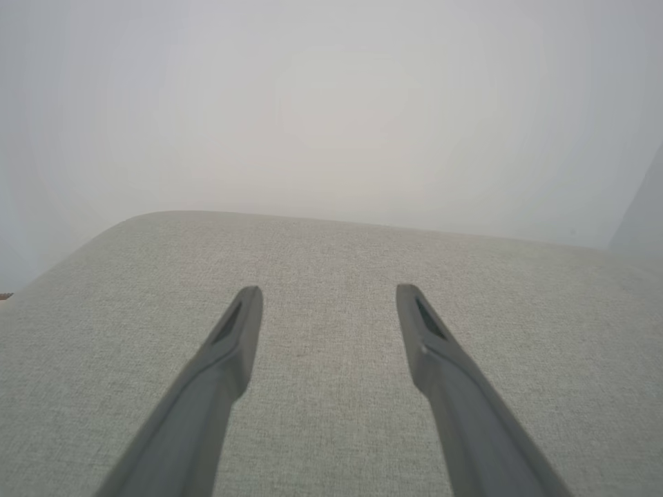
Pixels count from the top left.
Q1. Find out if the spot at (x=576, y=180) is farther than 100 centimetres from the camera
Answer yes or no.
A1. no

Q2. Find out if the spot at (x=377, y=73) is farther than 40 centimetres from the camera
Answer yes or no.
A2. yes

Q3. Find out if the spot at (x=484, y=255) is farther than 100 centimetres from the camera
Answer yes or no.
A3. no

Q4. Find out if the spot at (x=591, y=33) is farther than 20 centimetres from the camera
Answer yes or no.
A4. yes

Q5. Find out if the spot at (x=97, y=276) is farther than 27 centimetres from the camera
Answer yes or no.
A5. yes

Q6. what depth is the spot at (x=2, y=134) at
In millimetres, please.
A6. 693 millimetres

